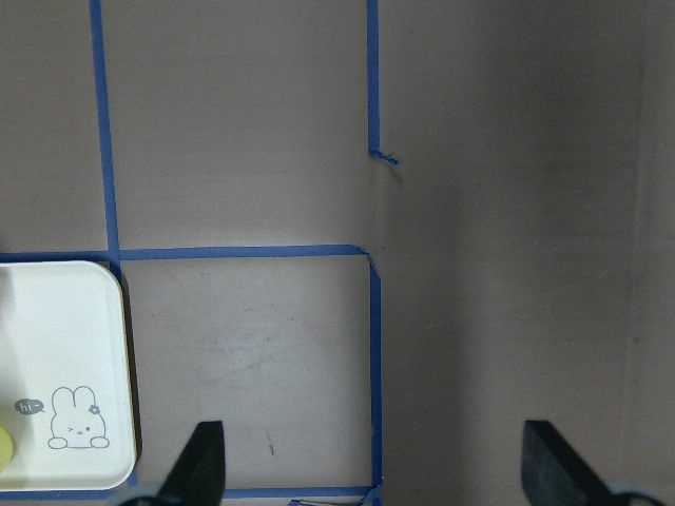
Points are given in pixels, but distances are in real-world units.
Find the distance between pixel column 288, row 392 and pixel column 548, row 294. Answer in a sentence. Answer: I get 0.262 m.
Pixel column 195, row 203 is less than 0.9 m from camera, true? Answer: yes
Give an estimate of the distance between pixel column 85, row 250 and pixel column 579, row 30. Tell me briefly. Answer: 0.484 m or so.
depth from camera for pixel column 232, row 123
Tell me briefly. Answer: Maybe 0.436 m.
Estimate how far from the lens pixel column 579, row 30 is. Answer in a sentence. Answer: Its depth is about 0.425 m.
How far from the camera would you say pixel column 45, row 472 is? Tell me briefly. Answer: Around 0.479 m.
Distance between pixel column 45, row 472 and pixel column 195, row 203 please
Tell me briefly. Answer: Around 0.307 m.
